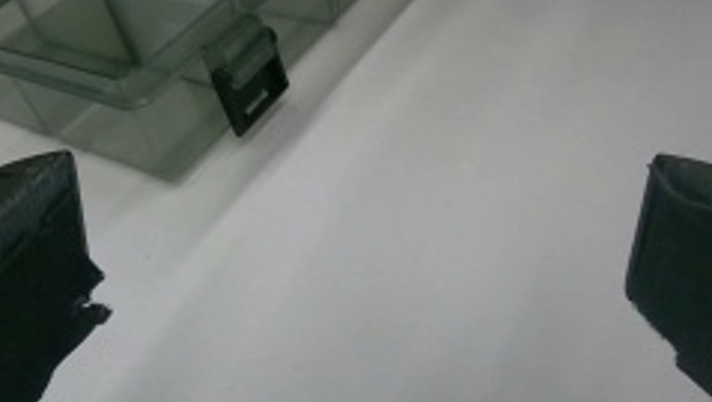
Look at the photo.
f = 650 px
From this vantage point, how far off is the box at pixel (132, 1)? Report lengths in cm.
Close to 22 cm.
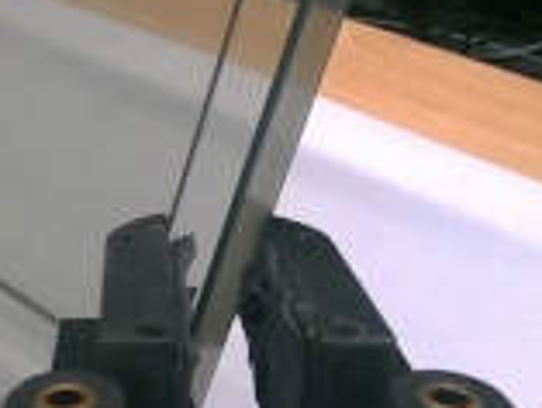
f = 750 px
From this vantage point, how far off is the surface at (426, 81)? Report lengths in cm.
Close to 32 cm.
